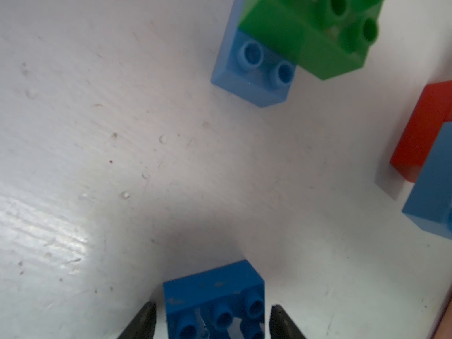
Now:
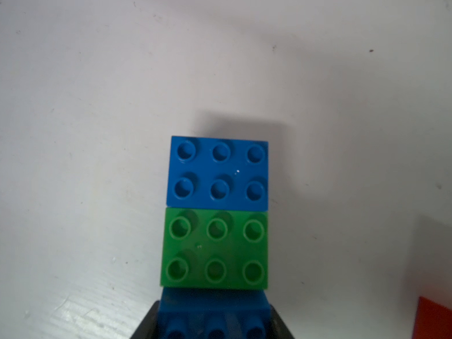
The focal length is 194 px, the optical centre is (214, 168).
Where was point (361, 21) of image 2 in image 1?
out of view
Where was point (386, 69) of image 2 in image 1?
out of view
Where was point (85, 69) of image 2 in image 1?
out of view
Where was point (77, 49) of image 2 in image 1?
out of view
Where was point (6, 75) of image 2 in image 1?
out of view
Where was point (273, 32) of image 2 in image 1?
out of view
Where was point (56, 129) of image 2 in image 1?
out of view
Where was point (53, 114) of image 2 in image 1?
out of view
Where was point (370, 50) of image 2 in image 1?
out of view
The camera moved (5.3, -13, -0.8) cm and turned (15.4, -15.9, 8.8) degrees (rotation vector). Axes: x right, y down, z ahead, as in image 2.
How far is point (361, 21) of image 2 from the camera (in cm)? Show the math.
Match in image 1: out of view, so can't triangulate
Estimated depth ≈ 15.2 cm
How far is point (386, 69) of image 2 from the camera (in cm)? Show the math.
Match in image 1: out of view, so can't triangulate
Estimated depth ≈ 14.6 cm
